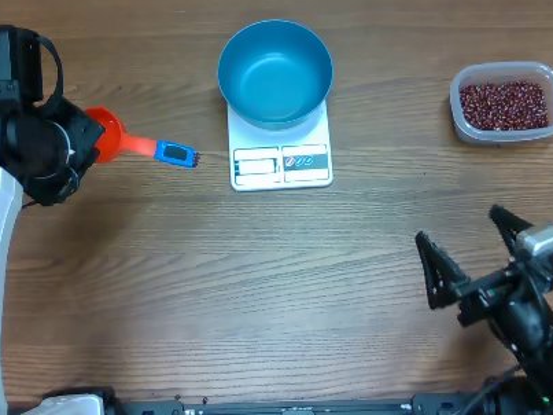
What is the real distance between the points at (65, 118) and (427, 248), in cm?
40.6
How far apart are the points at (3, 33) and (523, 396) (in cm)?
64.1
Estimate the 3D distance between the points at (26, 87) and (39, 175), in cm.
8.9
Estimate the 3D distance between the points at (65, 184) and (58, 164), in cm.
4.3
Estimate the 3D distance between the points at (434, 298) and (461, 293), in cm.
4.8
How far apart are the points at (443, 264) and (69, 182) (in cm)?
39.7
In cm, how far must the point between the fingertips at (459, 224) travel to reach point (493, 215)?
4.8
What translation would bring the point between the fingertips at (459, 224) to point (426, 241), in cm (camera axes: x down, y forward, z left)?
1.6, -2.6, 4.4
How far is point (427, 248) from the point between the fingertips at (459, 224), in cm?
5.7
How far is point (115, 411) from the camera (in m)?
0.700
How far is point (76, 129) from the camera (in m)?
0.640
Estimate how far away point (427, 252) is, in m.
0.679
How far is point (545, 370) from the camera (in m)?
0.602
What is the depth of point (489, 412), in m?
0.696
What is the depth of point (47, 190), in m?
0.640
